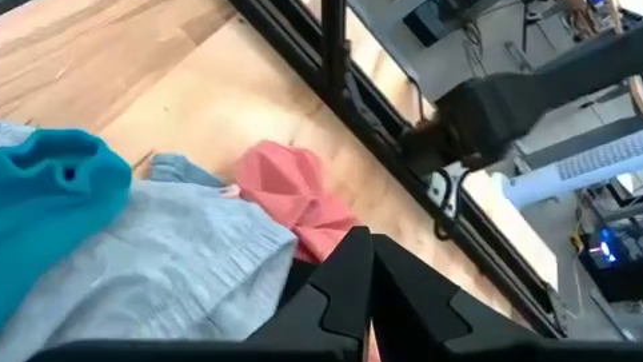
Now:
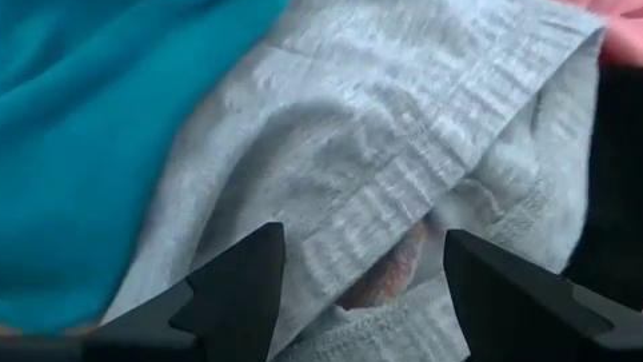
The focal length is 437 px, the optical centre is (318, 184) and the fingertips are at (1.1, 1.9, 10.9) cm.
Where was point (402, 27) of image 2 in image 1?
[185, 231]
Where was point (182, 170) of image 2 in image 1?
[36, 303]
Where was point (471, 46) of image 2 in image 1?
[220, 246]
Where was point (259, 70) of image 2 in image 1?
[99, 248]
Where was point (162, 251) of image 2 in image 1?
[10, 352]
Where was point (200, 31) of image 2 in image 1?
[62, 222]
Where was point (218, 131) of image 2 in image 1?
[68, 281]
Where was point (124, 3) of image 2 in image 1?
[14, 202]
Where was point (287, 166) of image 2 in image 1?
[108, 305]
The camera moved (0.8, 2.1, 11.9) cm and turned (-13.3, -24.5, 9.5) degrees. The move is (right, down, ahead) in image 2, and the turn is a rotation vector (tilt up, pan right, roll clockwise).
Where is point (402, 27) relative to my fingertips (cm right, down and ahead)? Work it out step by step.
In image 1: (185, 231)
Lens distortion: small
Without the rotation = (185, 231) rotated by (13.3, 24.5, -9.5) degrees = (377, 133)
Disparity in y = 133 − 27 = 106 px
Pixels from centre = 133 − 184 = -51 px
Depth = (focal length × move down − pixels from centre × move ahead) ÷ disparity = (437 × 2.1 − (-51) × 11.9) ÷ 106 = (917.7 − (-606.9)) ÷ 106 = 1524.6 ÷ 106 = 14.4 cm
Right of the camera = (x − centre x) × depth ÷ focal length = (402 − 318) × 14.4 ÷ 437 = 2.8 cm
Down from the camera = (y − centre y) × depth ÷ focal length = (27 − 184) × 14.4 ÷ 437 = -5.2 cm
From the fingertips = (right, down, depth) − fingertips = (2.8, -5.2, 14.4) − (1.1, 1.9, 10.9) = (1.7, -7.1, 3.5) cm
Would the fingertips close on that exact spot? no
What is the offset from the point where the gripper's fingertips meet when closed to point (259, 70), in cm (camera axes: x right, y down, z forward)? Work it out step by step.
In image 1: (99, 248)
Lens distortion: small
Without the rotation = (99, 248) rotated by (13.3, 24.5, -9.5) degrees = (307, 160)
Disparity in y = 160 − 70 = 90 px
Pixels from centre = 160 − 184 = -24 px
Depth = (focal length × move down − pixels from centre × move ahead) ÷ disparity = (437 × 2.1 − (-24) × 11.9) ÷ 90 = (917.7 − (-285.6)) ÷ 90 = 1203.3 ÷ 90 = 13.4 cm
Right of the camera = (x − centre x) × depth ÷ focal length = (259 − 318) × 13.4 ÷ 437 = -1.8 cm
Down from the camera = (y − centre y) × depth ÷ focal length = (70 − 184) × 13.4 ÷ 437 = -3.5 cm
From the fingertips = (right, down, depth) − fingertips = (-1.8, -3.5, 13.4) − (1.1, 1.9, 10.9) = (-2.9, -5.4, 2.5) cm
Would the fingertips close on that exact spot? no
